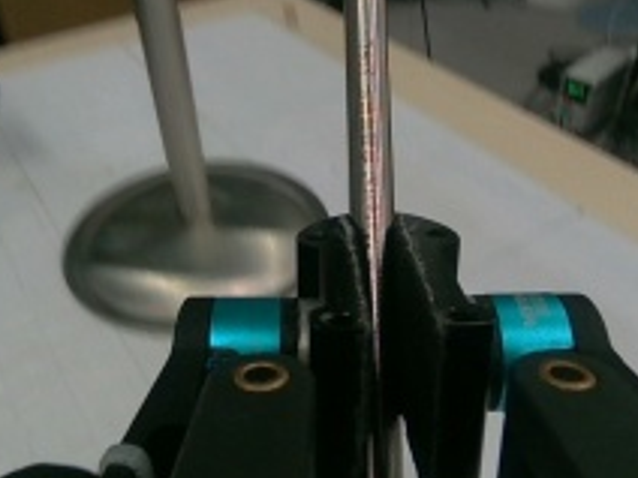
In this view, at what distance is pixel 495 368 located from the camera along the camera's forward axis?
3.11 inches

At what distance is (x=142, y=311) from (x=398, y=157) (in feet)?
0.644

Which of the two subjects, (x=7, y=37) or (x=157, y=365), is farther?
(x=7, y=37)

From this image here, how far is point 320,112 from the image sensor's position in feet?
1.554

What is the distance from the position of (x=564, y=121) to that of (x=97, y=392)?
1629 millimetres

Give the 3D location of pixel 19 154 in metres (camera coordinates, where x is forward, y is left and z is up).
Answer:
(0.441, 0.204, 0.057)

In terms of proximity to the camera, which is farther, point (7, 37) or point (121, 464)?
point (7, 37)

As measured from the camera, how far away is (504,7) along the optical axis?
2456mm

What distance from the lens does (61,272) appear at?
346mm

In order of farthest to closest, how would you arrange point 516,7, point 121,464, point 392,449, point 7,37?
point 516,7 → point 7,37 → point 392,449 → point 121,464

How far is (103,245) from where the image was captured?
350 millimetres

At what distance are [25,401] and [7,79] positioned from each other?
1.138 ft

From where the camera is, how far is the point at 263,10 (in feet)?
2.234

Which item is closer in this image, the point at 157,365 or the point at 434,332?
the point at 434,332

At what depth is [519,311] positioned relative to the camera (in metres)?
0.083

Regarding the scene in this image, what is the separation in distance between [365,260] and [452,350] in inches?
0.96

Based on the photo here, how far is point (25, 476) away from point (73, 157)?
1.345ft

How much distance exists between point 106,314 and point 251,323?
254mm

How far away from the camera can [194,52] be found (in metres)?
0.559

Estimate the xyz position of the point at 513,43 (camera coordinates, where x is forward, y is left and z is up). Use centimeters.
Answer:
(221.0, -64.8, 65.5)

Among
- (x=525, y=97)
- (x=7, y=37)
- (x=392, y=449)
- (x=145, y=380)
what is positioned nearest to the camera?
(x=392, y=449)

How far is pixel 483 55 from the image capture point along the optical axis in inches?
84.58

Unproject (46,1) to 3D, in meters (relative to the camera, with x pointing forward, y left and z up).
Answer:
(1.737, 0.730, 0.637)
